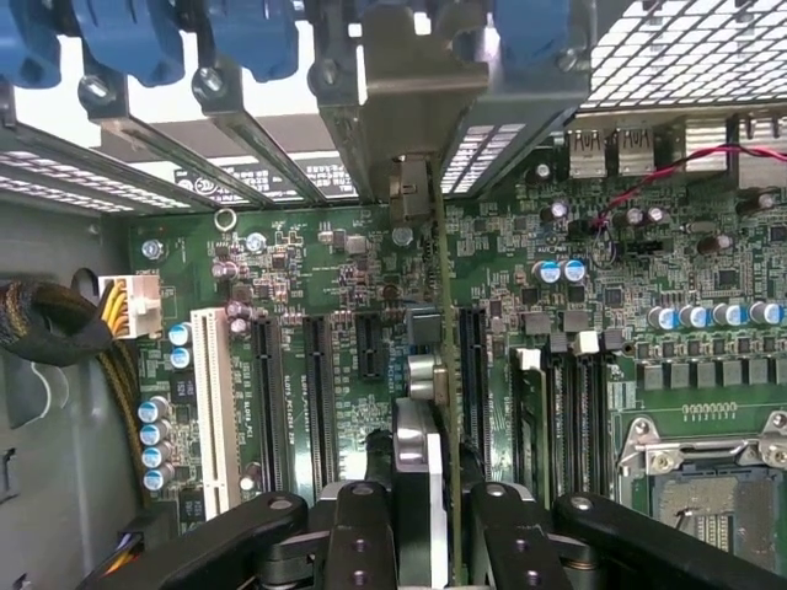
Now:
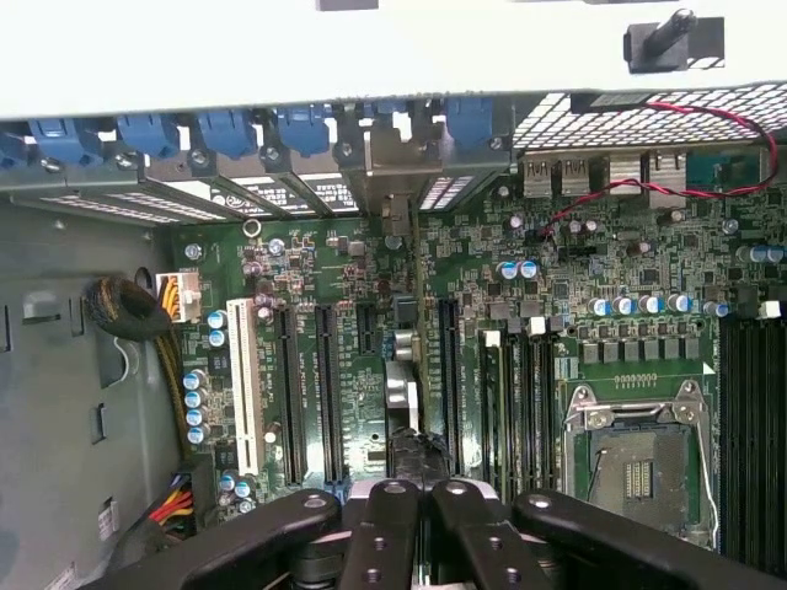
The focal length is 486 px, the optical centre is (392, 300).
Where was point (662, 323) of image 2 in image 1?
[743, 339]
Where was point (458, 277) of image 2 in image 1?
[483, 280]
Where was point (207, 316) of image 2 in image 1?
[168, 330]
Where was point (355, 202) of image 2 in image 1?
[354, 185]
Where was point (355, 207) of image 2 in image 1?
[355, 192]
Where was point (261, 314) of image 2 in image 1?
[235, 327]
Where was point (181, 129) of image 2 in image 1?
[64, 40]
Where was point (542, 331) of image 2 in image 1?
[595, 349]
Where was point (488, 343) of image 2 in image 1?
[525, 365]
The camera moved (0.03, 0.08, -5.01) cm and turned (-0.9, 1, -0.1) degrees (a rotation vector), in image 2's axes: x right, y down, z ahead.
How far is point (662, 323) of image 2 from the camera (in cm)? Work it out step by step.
In image 1: (743, 339)
Lens distortion: small
Corrected for the turn = (743, 339) rotated by (0.9, -1, 0.1) degrees = (730, 331)
Disparity in x = 730 - 662 = 68 px
Pixels from centre = 730 - 392 = 338 px
Depth = (focal length * move right - pixels from centre * move ahead) / disparity = (486 * 0.03 - 338 * (-5.01)) / 68 = (14.58 - (-1693.38)) / 68 = 1707.96 / 68 = 25.1 cm
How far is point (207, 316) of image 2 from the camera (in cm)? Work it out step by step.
In image 1: (168, 330)
Lens distortion: small
Corrected for the turn = (168, 330) rotated by (0.9, -1, 0.1) degrees = (158, 322)
Disparity in x = 158 - 207 = -49 px
Pixels from centre = 158 - 392 = -234 px
Depth = (focal length * move right - pixels from centre * move ahead) / disparity = (486 * 0.03 - (-234) * (-5.01)) / (-49) = (14.58 - 1172.34) / (-49) = -1157.76 / (-49) = 23.6 cm
